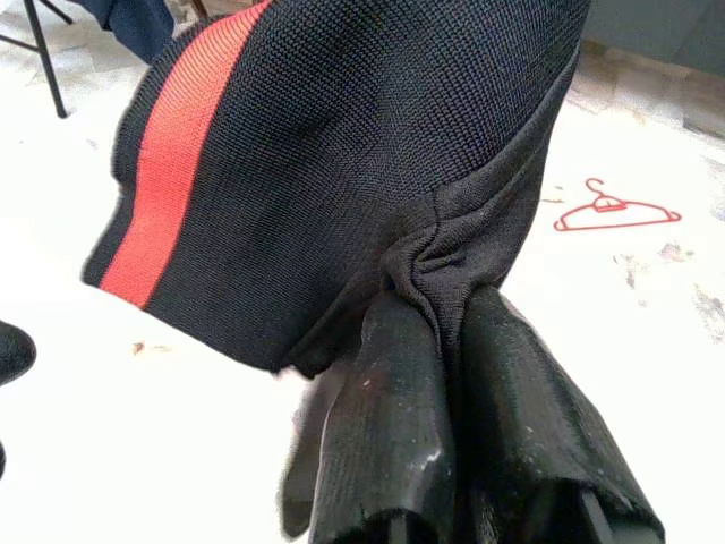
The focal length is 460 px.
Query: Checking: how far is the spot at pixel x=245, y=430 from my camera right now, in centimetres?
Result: About 81 centimeters.
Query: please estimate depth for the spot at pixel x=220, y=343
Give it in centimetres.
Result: About 11 centimeters.
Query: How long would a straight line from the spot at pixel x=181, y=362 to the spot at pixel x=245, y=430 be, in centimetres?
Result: About 19 centimeters.
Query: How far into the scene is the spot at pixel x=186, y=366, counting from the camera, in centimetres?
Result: About 87 centimeters.
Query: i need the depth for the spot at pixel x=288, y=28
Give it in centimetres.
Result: About 8 centimeters.
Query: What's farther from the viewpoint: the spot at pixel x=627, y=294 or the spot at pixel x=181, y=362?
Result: The spot at pixel x=627, y=294.
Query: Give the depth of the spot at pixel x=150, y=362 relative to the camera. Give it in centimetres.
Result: About 87 centimeters.
